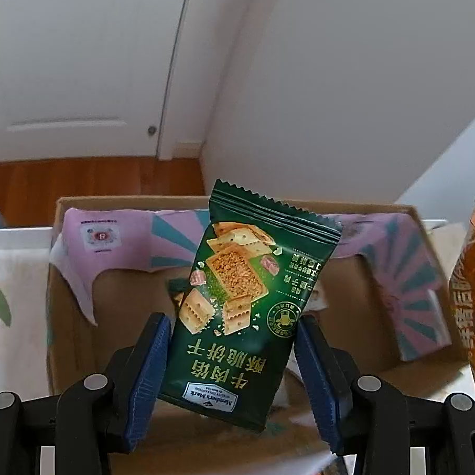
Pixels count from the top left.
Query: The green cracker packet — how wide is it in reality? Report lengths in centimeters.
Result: 4
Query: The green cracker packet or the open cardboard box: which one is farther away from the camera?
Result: open cardboard box
